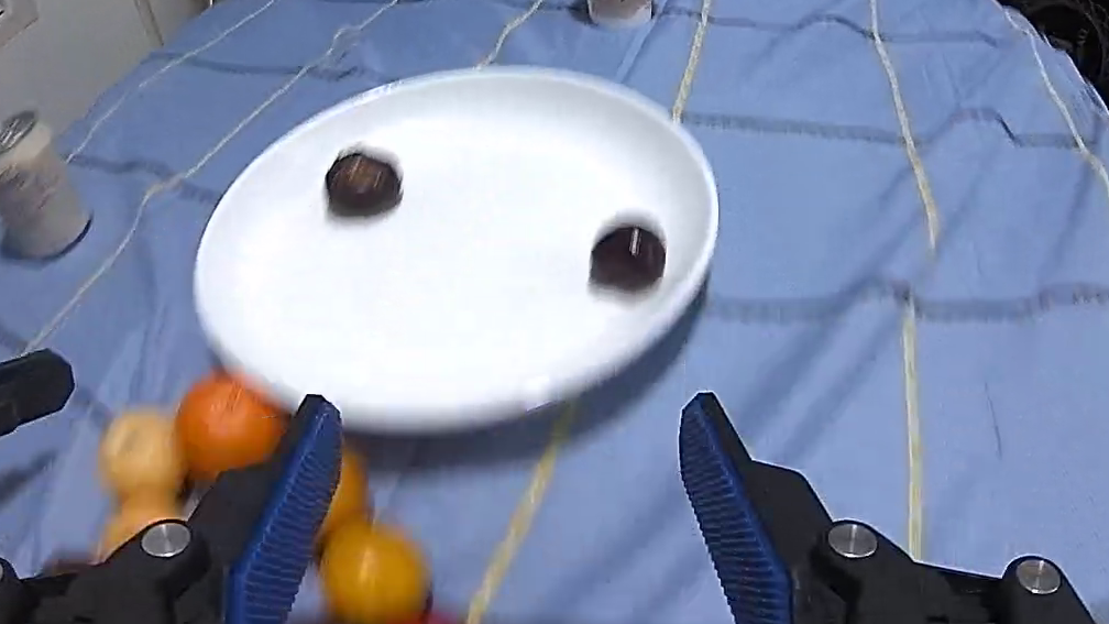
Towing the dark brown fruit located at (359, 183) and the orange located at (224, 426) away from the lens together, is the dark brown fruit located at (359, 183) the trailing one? no
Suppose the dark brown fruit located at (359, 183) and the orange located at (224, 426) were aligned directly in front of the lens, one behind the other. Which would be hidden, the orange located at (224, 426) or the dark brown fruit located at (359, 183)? the dark brown fruit
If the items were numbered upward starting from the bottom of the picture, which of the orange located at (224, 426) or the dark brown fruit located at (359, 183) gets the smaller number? the orange
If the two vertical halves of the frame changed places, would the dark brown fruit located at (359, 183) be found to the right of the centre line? yes
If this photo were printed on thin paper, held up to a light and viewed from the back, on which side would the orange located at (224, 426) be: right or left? right
